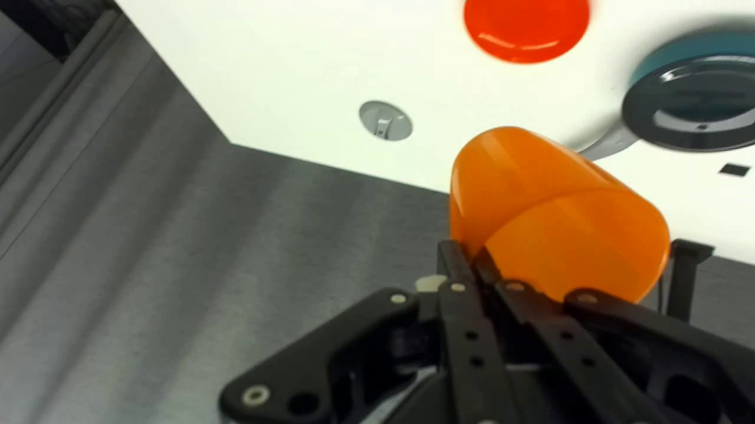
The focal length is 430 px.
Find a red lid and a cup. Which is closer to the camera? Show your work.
Red lid: at (527, 30), depth ≈ 34.8 cm
Cup: at (524, 170), depth ≈ 16.0 cm
Comparison: 16.0 < 34.8
Closer: cup
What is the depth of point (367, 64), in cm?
47.7
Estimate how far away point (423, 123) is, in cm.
53.8
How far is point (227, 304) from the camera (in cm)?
112.9
